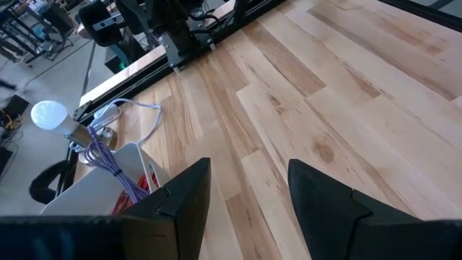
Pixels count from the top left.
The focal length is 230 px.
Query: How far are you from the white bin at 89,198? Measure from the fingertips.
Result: about 38.0 cm
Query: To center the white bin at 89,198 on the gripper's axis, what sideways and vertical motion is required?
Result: left 24.8 cm and down 18.0 cm
